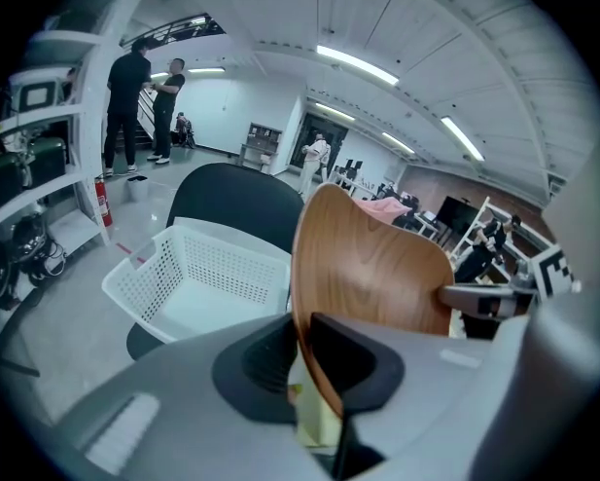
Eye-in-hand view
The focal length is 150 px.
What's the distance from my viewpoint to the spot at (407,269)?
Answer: Estimated at 18.9cm.
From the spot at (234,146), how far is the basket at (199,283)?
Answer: My estimate is 430.5cm.
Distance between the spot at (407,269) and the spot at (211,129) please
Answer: They're about 511.1cm apart.
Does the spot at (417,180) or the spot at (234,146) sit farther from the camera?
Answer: My answer is the spot at (417,180).
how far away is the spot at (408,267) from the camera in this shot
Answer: Its depth is about 18.9cm.
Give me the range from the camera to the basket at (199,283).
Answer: The basket at (199,283) sits about 43.6cm away.
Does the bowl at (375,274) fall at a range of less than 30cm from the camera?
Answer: yes
